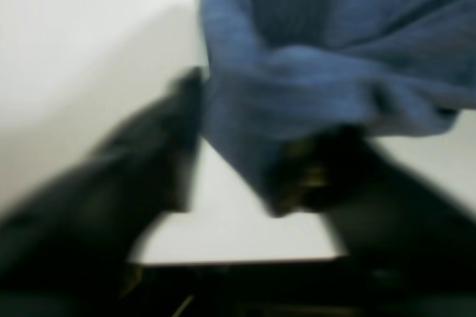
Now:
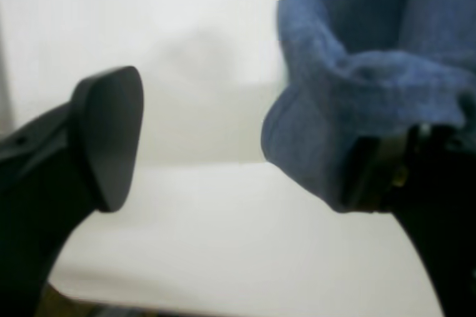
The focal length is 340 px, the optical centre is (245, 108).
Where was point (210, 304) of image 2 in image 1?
[160, 256]
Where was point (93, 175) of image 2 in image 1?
on the gripper
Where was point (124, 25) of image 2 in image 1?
out of view
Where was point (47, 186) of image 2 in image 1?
on the gripper
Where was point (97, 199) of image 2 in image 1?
on the gripper
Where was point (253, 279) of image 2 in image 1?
[199, 223]
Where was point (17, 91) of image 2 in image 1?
out of view
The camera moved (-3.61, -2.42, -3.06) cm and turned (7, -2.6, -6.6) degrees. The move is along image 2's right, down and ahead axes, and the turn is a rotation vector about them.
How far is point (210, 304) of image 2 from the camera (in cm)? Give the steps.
In image 1: (160, 256)
Lens distortion: small
Corrected for the turn = (160, 256) rotated by (-7, 2.6, 6.6) degrees = (152, 295)
Disparity in x = 152 - 210 = -58 px
Pixels from centre = 152 - 245 = -93 px
Depth = (focal length * move right - pixels from centre * move ahead) / disparity = (340 * (-3.61) - (-93) * (-3.06)) / (-58) = (-1227.4 - 284.58) / (-58) = -1511.98 / (-58) = 26.1 cm
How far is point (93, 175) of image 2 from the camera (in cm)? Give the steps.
In image 1: it moves with the camera, so can't triangulate
Depth: about 8.2 cm
